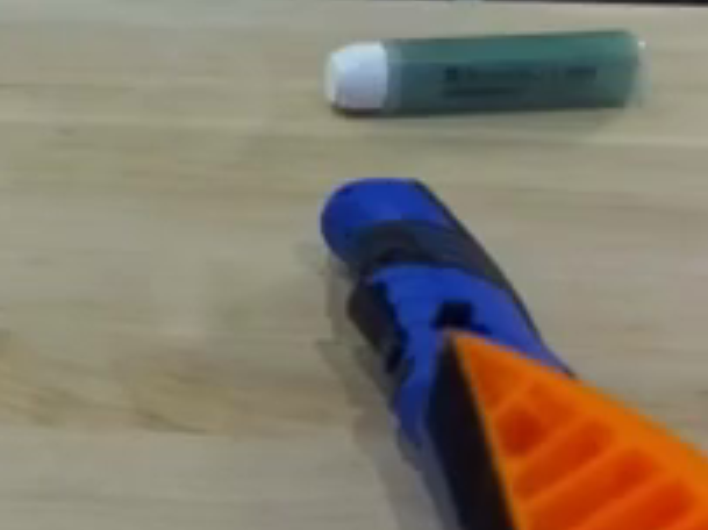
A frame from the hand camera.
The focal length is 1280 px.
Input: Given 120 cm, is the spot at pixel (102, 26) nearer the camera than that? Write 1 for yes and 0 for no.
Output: 1
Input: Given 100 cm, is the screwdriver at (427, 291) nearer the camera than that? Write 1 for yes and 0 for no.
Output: 1
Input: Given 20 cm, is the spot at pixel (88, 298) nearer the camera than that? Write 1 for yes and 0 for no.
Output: 0
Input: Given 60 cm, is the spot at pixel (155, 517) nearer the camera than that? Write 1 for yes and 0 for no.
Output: 1
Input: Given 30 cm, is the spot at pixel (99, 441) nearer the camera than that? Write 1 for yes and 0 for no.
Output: 0
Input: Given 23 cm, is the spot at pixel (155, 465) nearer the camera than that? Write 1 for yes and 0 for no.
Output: 0
